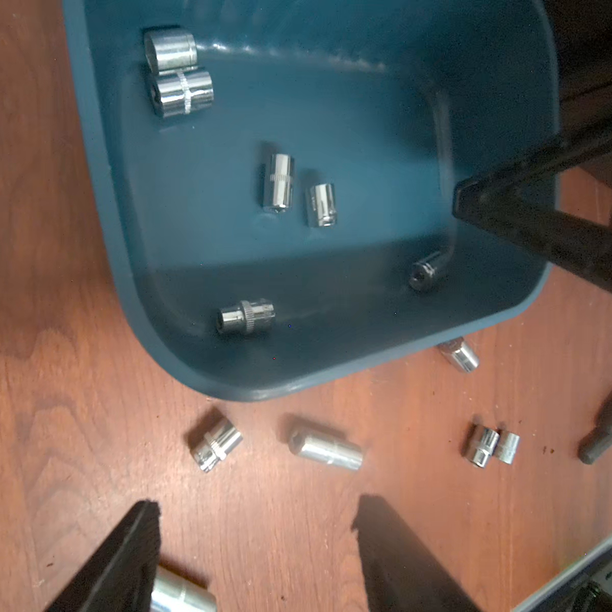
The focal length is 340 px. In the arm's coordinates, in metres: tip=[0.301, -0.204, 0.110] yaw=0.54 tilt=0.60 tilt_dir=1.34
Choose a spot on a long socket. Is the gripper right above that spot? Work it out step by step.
Long socket: at (325, 451)
Going straight down, the gripper lands at: (184, 402)
Offset right in the picture ≈ 0.080 m
Offset up in the picture ≈ -0.034 m
Picture right, in the arm's axes = (cos(yaw), sin(yaw)) = (cos(0.54), sin(0.54)) = (0.858, 0.514)
Picture up, in the arm's axes = (-sin(yaw), cos(yaw)) = (-0.514, 0.858)
Move = offset right × picture right + offset up × picture up = 0.080 × (0.858, 0.514) + (-0.034) × (-0.514, 0.858) = (0.086, 0.012) m
Goal = tip + move = (0.301, -0.204) + (0.086, 0.012) = (0.387, -0.192) m
Distance to move = √(0.086² + 0.012²) = 0.087 m
Lined up (within 0.02 m)? 0.087 ≥ 0.02, so no
